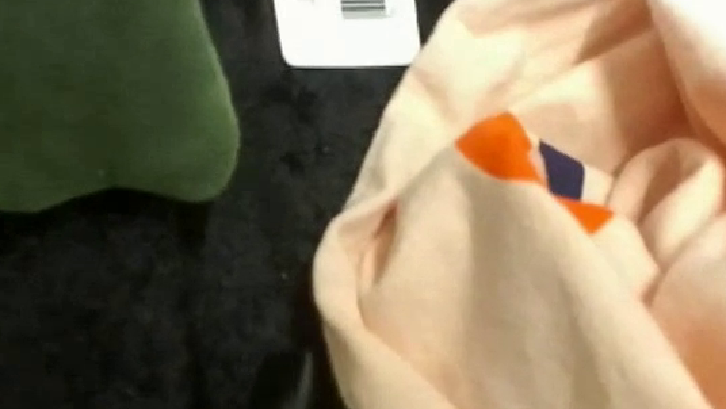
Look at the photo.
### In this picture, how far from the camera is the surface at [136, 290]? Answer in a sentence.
From the lens, the surface at [136, 290] is about 17.9 centimeters away.

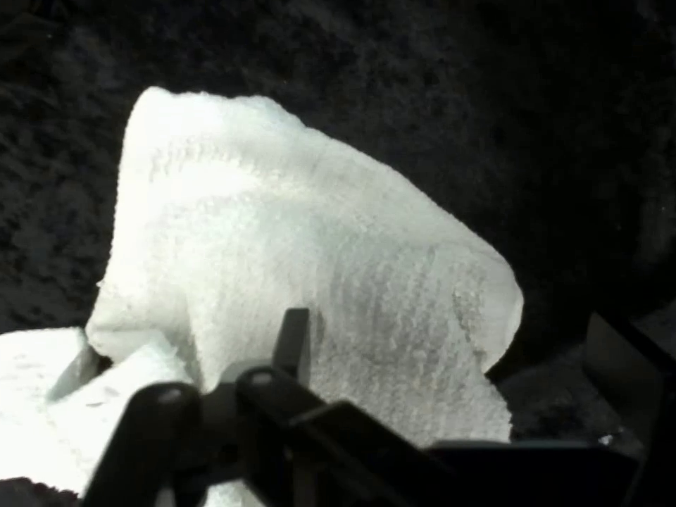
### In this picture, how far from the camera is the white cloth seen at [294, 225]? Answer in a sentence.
From the lens, the white cloth seen at [294, 225] is about 16.3 centimeters away.

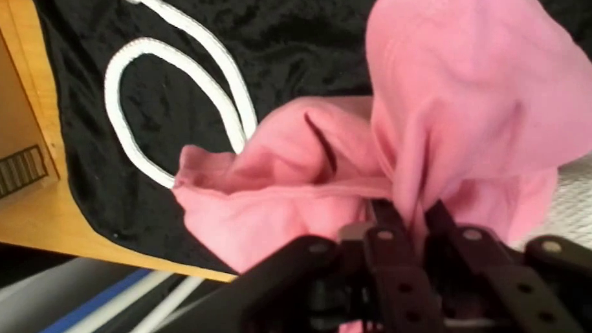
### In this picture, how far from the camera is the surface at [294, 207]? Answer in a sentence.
From the lens, the surface at [294, 207] is about 16.7 centimeters away.

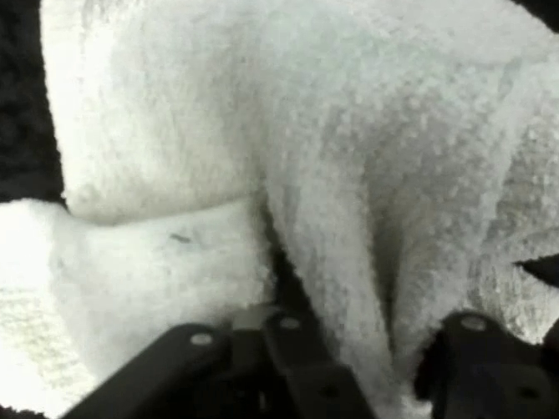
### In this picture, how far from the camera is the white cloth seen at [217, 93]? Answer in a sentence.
From the lens, the white cloth seen at [217, 93] is about 14.4 centimeters away.

